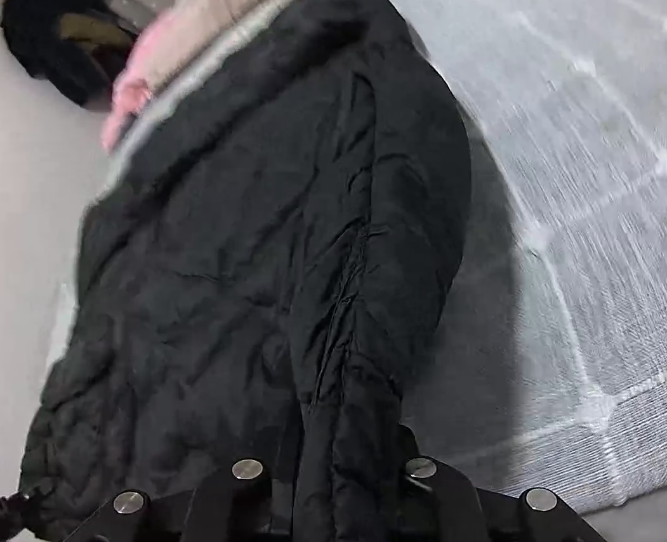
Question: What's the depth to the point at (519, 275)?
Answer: 14.3cm

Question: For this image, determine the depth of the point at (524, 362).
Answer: 12.8cm

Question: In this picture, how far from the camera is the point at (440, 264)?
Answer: 13.0cm

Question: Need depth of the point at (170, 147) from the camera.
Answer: 40.3cm

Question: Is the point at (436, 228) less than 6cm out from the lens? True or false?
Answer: False

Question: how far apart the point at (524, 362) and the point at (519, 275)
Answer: 3.5cm

